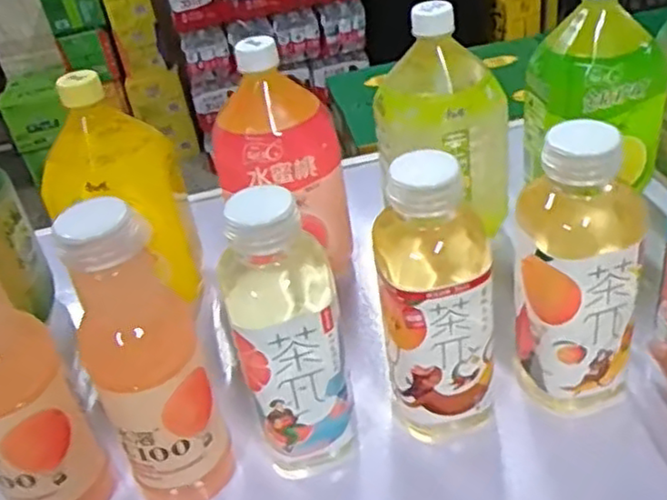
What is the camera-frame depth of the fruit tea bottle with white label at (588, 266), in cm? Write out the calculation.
Edge pixels: (579, 119), (579, 413)
Real size parallel to the image plane ≈ 17.5 cm
Size in pixels = 413 - 119 = 294 px
Focal length ≈ 700 px
Depth = focal length * real size / size in pixels = 700 * 17.5 / 294 = 41.7 cm
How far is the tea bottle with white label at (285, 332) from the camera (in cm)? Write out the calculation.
Edge pixels: (250, 188), (324, 465)
Real size parallel to the image plane ≈ 16.9 cm
Size in pixels = sqrt((324 - 250)^2 + (465 - 188)^2) = 287 px
Depth = focal length * real size / size in pixels = 700 * 16.9 / 287 = 41.2 cm
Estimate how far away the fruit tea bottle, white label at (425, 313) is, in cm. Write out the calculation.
Edge pixels: (419, 149), (455, 433)
Real size parallel to the image plane ≈ 17.0 cm
Size in pixels = sqrt((455 - 419)^2 + (433 - 149)^2) = 286 px
Depth = focal length * real size / size in pixels = 700 * 17.0 / 286 = 41.6 cm
